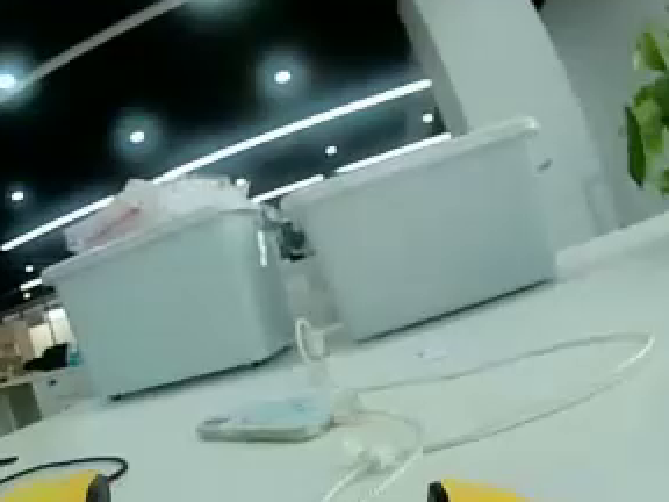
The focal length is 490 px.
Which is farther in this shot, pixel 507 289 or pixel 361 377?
pixel 507 289

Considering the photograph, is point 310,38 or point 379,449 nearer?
point 379,449

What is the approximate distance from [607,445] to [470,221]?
0.53m

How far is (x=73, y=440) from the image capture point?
0.55 meters

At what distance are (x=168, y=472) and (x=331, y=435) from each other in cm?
13.3

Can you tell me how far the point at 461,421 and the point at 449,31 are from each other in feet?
9.42

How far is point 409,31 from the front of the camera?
3.31m

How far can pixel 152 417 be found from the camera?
1.953ft

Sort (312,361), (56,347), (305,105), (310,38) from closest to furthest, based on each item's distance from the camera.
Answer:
1. (312,361)
2. (56,347)
3. (310,38)
4. (305,105)

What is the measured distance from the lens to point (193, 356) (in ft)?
2.63

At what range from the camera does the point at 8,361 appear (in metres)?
3.44

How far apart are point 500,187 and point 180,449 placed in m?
0.54

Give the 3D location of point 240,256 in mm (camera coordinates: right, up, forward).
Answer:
(-151, -9, 786)

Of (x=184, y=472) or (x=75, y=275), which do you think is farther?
(x=75, y=275)

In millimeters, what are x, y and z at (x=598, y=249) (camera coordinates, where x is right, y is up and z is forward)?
(490, 1, 819)

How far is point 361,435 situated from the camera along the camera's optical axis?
1.066ft

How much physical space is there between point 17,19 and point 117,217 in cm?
265.5

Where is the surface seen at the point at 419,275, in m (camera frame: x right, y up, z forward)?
(0.124, -0.035, 0.710)

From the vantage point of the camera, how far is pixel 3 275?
189.13 inches

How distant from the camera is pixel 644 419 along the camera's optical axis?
193mm

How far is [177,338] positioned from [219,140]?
4685mm

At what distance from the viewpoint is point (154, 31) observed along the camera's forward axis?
3.20 meters

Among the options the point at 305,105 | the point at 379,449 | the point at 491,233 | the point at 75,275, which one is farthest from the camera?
the point at 305,105
